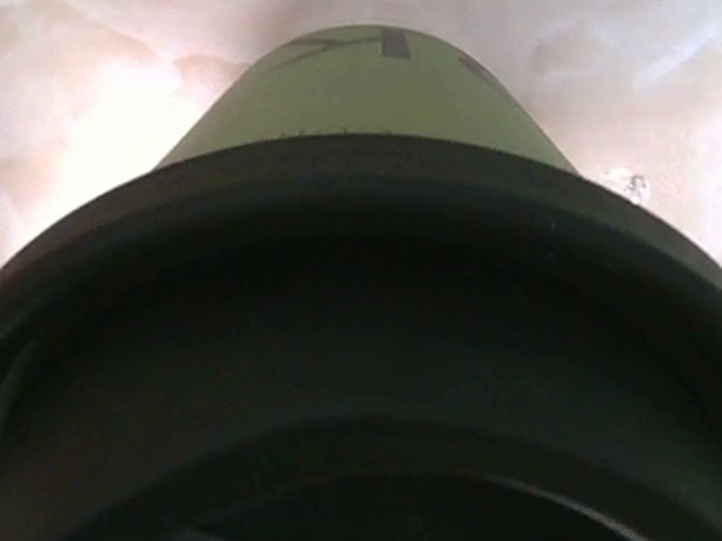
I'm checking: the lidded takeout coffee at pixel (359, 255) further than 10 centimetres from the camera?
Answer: no
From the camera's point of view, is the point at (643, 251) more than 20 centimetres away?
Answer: no
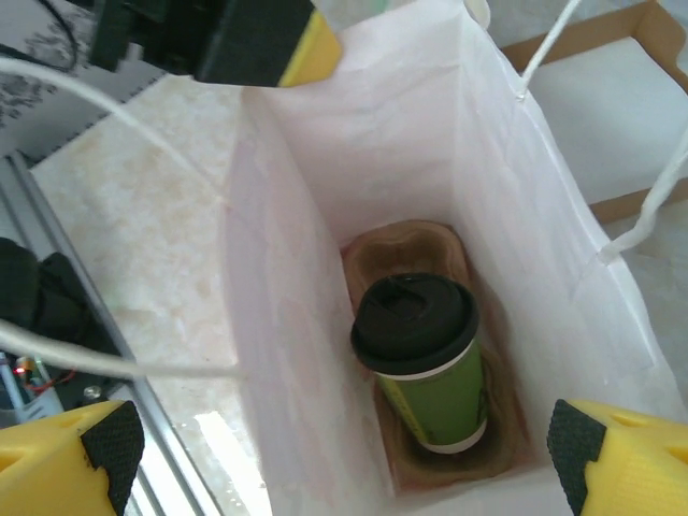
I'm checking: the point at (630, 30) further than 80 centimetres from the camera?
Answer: no
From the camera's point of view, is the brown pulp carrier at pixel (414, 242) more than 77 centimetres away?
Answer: no
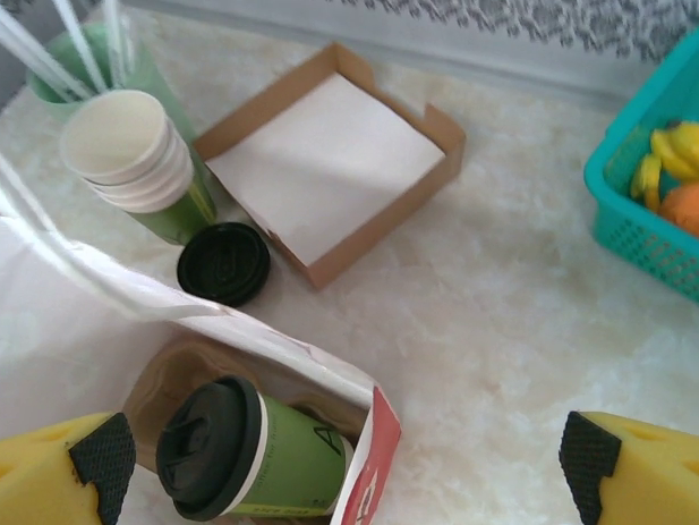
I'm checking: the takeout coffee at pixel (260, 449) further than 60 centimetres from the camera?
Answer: no
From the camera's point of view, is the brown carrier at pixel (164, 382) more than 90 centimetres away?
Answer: no
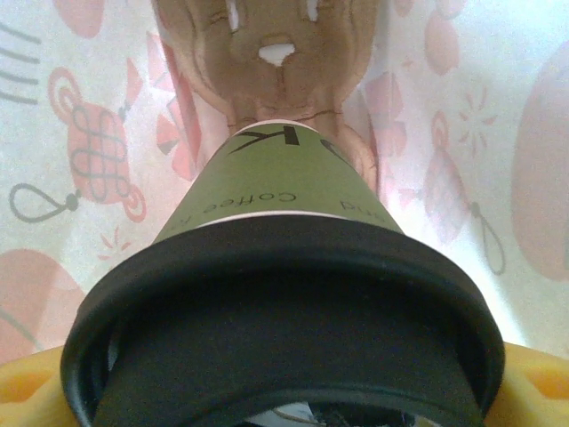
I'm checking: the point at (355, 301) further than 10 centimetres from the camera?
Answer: no
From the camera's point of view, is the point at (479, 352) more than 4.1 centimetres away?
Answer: yes
